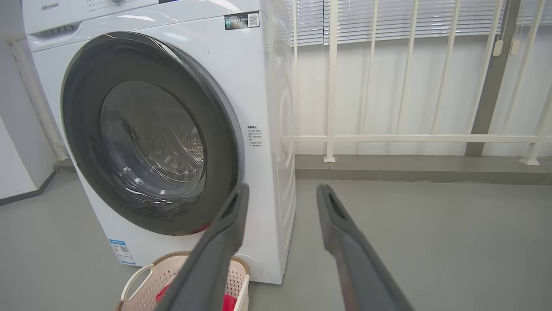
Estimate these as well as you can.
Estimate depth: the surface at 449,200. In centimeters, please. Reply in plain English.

95.6 centimeters, roughly.

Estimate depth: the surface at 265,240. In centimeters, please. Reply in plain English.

54.8 centimeters, roughly.

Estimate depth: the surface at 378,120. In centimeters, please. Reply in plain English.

123.8 centimeters, roughly.

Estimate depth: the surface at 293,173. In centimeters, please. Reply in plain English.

82.7 centimeters, roughly.

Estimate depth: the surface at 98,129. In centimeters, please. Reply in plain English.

53.3 centimeters, roughly.

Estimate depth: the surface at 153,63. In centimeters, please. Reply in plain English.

41.1 centimeters, roughly.

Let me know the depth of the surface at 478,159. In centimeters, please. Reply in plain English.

118.2 centimeters.

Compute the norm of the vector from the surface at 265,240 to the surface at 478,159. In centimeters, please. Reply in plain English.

approx 138.8 centimeters

